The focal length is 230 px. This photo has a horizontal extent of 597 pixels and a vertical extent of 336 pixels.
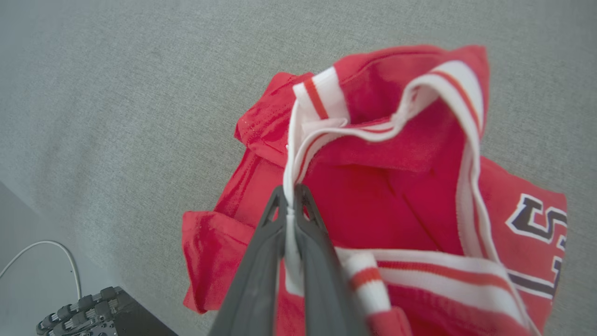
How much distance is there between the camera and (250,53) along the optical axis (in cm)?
21.4

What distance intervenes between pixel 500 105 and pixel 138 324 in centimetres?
34.8

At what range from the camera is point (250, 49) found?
0.707 ft

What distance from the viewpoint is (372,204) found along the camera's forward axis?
0.178 metres

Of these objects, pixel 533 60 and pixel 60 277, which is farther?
pixel 60 277

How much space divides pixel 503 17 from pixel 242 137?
0.250m

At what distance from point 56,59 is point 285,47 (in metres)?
0.310

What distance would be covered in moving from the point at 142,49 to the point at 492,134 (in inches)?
13.42

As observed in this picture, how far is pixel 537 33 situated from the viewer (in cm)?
18.2

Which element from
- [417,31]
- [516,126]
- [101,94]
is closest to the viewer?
[516,126]

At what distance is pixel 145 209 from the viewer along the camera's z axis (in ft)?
0.689

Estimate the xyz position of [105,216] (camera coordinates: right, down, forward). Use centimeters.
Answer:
(-19.0, 3.1, 21.8)

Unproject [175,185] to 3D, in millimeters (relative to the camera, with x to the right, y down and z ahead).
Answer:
(-113, 1, 207)

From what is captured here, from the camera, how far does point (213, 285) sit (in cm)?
16.7

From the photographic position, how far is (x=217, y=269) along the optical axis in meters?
0.167

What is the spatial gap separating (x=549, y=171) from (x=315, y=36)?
8.41 inches

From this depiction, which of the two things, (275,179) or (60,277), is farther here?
(60,277)

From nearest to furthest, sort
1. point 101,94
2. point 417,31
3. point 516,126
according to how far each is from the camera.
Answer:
point 516,126, point 417,31, point 101,94

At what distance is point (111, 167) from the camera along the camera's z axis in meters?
0.225

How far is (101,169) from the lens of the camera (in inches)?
8.98

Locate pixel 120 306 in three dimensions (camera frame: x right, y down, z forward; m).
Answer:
(-0.161, 0.110, 0.199)

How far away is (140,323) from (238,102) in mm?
213

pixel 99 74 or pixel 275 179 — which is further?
pixel 99 74
